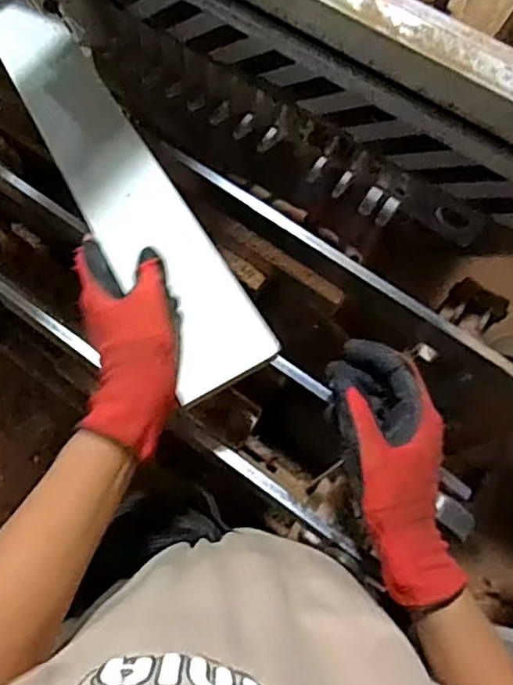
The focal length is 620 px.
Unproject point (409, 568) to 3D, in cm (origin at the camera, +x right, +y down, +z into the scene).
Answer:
(10.4, 15.3, 44.8)

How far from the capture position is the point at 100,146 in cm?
56.1

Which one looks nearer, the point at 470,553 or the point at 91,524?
the point at 91,524

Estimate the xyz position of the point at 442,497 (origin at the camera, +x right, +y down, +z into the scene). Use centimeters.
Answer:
(15.7, 13.0, 55.3)

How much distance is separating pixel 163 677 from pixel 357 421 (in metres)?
0.240

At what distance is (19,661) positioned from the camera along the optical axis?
37.2 cm

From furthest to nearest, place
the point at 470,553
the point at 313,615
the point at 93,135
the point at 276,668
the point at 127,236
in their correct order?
the point at 470,553
the point at 93,135
the point at 127,236
the point at 313,615
the point at 276,668

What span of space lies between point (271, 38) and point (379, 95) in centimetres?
10.3

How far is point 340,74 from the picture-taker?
48.9 cm

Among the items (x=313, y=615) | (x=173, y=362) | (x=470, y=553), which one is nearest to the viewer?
(x=313, y=615)

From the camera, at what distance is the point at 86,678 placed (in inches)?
9.62

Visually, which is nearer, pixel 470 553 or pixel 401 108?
pixel 401 108

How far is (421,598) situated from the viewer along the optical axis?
1.463 ft

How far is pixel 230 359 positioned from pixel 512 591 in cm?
84.5

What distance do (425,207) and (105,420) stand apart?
0.402 m

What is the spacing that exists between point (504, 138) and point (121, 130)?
0.334m

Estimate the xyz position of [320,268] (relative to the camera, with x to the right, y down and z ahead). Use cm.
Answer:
(6.6, -7.9, 64.6)

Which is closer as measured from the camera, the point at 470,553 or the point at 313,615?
the point at 313,615

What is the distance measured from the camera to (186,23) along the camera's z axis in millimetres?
538

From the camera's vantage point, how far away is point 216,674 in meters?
0.255

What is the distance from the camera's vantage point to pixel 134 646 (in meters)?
0.269

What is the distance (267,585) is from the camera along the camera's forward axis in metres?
0.385

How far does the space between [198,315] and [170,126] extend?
574 millimetres
